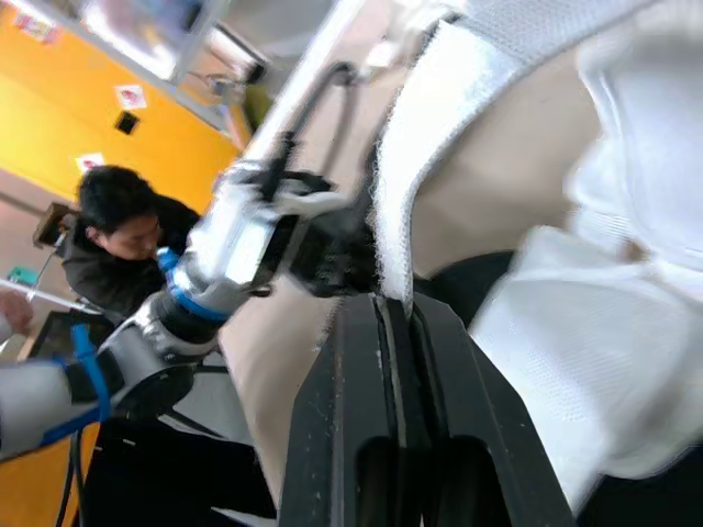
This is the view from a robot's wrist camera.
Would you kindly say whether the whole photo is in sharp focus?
No, the image is rather soft, and parts such as the white fabric on the right look blurry.
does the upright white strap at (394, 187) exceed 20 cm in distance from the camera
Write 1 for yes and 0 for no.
0
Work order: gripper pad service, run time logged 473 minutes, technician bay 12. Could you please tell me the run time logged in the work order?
The run time logged is 473 minutes.
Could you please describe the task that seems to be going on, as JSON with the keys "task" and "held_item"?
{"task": "a gripper seems to be handling a strip of white fabric", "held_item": "white fabric strip"}
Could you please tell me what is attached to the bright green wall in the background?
The wall in the background is actually yellow-orange, and it has a few small papers and a dark square on it.
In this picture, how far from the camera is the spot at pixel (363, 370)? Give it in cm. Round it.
6 cm
